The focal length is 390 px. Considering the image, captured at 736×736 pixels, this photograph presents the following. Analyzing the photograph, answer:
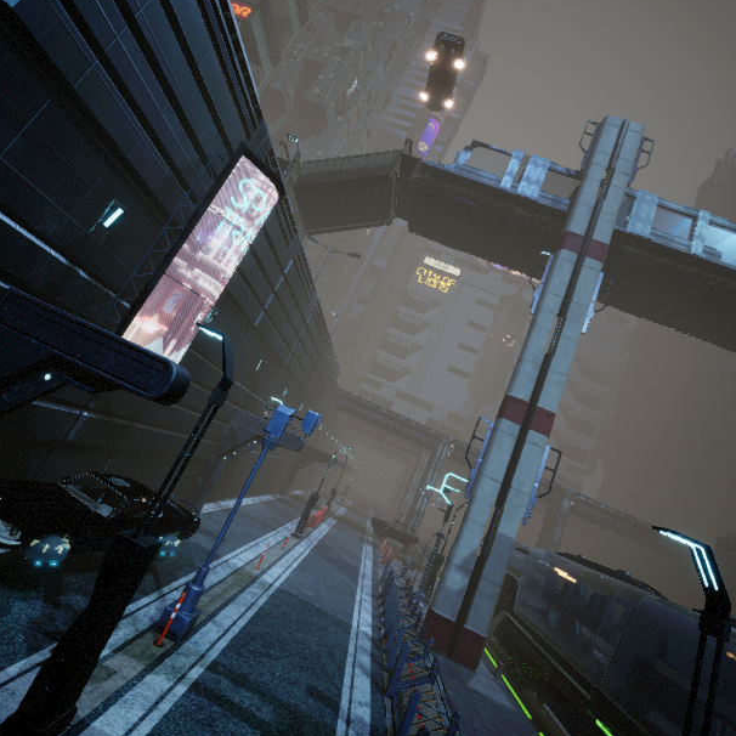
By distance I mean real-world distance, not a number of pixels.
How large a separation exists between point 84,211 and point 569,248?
1912cm

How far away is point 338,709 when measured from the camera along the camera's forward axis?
8.37 metres

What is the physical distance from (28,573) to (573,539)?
69.3 metres

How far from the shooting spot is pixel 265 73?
36.4 metres

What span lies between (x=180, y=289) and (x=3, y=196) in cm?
521

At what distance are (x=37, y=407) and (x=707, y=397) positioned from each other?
8145 centimetres

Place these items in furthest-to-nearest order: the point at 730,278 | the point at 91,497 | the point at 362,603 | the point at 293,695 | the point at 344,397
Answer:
the point at 344,397 → the point at 730,278 → the point at 362,603 → the point at 91,497 → the point at 293,695

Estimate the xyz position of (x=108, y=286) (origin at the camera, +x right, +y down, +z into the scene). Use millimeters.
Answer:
(-6314, -2003, 9397)

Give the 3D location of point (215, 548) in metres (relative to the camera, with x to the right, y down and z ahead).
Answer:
(-3.39, 4.00, 8.69)

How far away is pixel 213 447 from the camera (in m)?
17.8

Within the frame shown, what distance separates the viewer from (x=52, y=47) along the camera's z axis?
605 cm

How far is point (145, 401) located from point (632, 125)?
26830mm

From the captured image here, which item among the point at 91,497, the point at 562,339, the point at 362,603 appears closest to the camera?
the point at 91,497

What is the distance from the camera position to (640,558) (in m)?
45.7

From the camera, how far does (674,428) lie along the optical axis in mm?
69772

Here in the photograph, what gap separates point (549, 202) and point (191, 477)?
22864mm

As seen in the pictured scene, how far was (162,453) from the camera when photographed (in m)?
14.1

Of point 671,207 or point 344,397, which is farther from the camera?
point 344,397

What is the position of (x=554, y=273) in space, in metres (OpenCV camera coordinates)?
(8.84, -4.49, 18.42)

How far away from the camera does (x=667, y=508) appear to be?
2595 inches

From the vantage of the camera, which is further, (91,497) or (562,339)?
(562,339)

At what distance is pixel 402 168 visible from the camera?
2241cm
